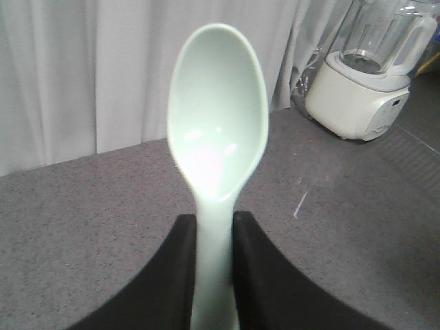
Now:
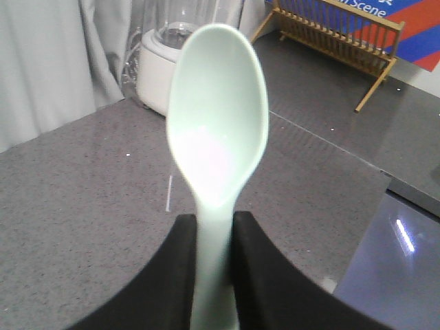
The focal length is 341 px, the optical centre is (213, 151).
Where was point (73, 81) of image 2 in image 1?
hidden
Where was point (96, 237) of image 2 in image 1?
[272, 213]
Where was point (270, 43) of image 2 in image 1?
[429, 82]
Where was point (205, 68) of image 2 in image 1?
moved
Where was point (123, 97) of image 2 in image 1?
[289, 106]
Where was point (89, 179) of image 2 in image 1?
[264, 167]
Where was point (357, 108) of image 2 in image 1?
out of view
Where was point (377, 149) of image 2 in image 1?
out of view
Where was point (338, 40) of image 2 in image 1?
out of view
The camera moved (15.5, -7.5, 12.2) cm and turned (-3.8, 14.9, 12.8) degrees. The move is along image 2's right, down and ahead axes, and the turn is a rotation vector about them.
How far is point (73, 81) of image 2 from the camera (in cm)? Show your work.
Match in image 1: hidden, so can't triangulate
Estimated depth ≈ 73.7 cm
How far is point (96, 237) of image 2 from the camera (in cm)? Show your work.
Match in image 1: (272, 213)
Lens distortion: small
Without the rotation = (272, 213) rotated by (3.8, -14.9, -12.8) degrees = (193, 185)
Disparity in x = 193 - 96 = 97 px
Pixels from centre = 193 - 213 = -20 px
Depth = (focal length * move right - pixels from centre * move ahead) / disparity = (341 * 15.5 - (-20) * 12.2) / 97 = (5285.5 - (-244)) / 97 = 5529.5 / 97 = 57.0 cm
